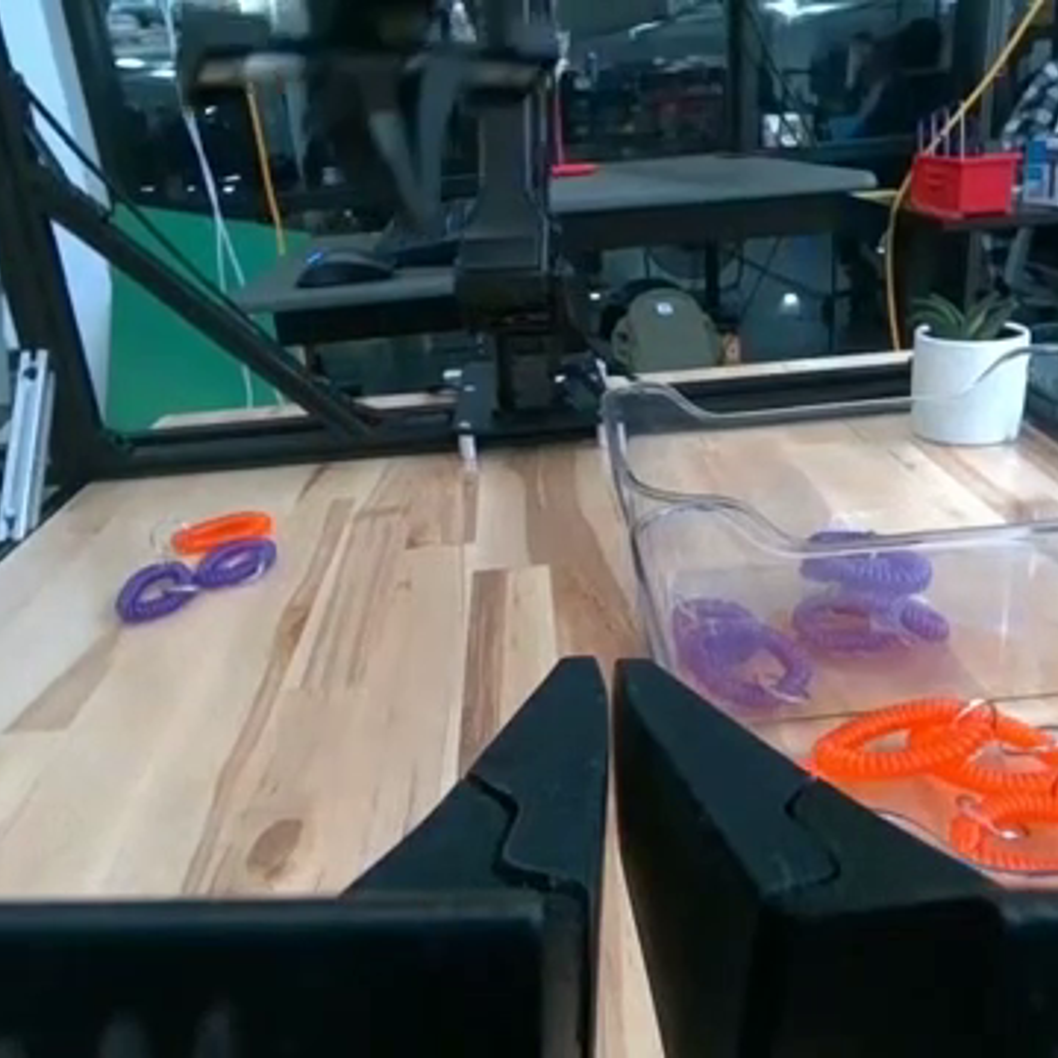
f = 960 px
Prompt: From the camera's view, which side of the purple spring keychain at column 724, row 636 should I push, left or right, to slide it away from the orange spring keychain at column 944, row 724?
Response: right

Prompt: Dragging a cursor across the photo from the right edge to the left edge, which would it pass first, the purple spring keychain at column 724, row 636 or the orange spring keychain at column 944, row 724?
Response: the orange spring keychain

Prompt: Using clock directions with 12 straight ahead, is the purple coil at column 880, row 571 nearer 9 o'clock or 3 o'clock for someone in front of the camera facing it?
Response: 9 o'clock

